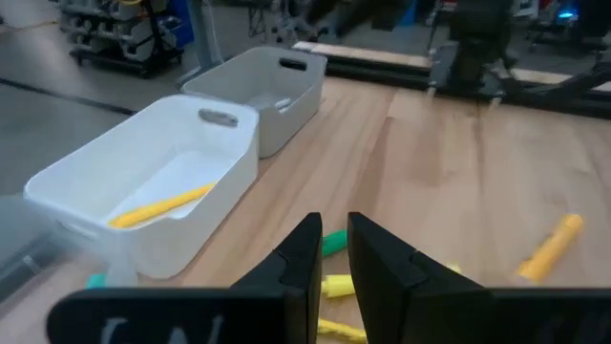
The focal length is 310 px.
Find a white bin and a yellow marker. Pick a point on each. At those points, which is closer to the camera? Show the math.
White bin: at (166, 153), depth ≈ 39.6 cm
Yellow marker: at (147, 211), depth ≈ 32.8 cm
Compare the depths: 32.8 < 39.6
Closer to the camera: yellow marker
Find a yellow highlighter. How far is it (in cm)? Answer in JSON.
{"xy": [329, 328], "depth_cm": 24.3}
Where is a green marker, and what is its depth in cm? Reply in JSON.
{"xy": [336, 240], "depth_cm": 29.8}
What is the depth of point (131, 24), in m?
2.428
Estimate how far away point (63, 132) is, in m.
2.024
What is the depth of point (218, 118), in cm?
38.5
